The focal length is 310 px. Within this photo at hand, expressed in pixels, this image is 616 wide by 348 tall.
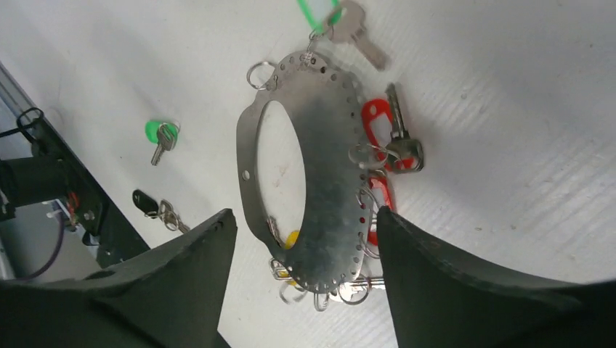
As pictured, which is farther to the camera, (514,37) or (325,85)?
(325,85)

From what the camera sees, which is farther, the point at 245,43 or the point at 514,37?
the point at 245,43

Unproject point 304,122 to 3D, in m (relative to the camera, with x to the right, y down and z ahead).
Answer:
(-0.003, -0.039, 0.221)

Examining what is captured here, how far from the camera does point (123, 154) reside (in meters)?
0.36

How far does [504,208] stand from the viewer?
0.17 metres

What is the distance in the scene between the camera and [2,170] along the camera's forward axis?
0.38m

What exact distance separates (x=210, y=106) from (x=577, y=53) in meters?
0.24

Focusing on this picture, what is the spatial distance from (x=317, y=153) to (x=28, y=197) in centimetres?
41.0

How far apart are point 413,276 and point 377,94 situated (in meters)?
0.12

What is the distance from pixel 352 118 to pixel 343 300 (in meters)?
0.13

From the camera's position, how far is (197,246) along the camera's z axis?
0.10 meters

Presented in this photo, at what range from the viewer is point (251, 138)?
0.819ft

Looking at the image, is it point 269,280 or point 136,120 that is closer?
point 269,280

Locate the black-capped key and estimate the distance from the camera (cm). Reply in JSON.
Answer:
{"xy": [145, 203], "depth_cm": 34.7}

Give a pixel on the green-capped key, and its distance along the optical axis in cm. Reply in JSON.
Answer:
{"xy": [161, 138], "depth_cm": 30.7}

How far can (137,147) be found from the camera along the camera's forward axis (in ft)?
1.11

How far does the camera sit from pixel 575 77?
142 mm

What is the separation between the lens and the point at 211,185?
0.29 m

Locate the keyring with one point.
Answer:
(327, 182)

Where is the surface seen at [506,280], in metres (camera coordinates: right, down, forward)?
(0.042, 0.022, 0.066)
